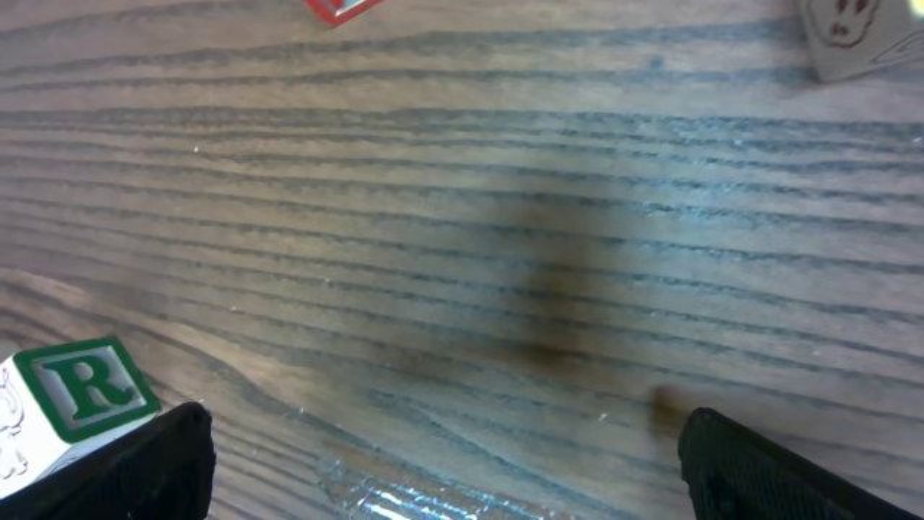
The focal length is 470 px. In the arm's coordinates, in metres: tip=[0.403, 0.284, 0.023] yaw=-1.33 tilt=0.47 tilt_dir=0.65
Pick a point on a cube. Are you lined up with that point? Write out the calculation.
Cube: at (78, 397)
Going straight down, the gripper lands at: (480, 390)
Offset right in the image ≈ -0.108 m
Offset up in the image ≈ -0.004 m
Image right, in the arm's axes = (cos(yaw), sin(yaw)) = (cos(-1.33), sin(-1.33)) = (0.238, -0.971)
Image up, in the arm's axes = (-sin(yaw), cos(yaw)) = (0.971, 0.238)
Move = offset right × image right + offset up × image up = -0.108 × (0.238, -0.971) + (-0.004) × (0.971, 0.238) = (-0.030, 0.104) m
New position = tip + move = (0.403, 0.284) + (-0.030, 0.104) = (0.373, 0.388) m
Length of the move = √((-0.030)² + 0.104²) = 0.108 m
Lined up (within 0.02 m)? 0.108 ≥ 0.02, so no
